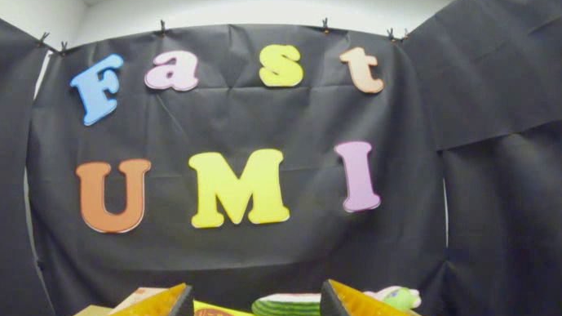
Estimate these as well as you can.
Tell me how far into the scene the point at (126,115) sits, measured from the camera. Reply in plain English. The point at (126,115) appears at a camera distance of 1.03 m.
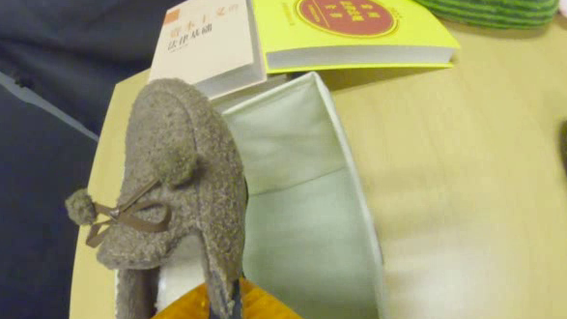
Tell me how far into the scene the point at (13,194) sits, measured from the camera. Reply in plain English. The point at (13,194) appears at a camera distance of 0.62 m.
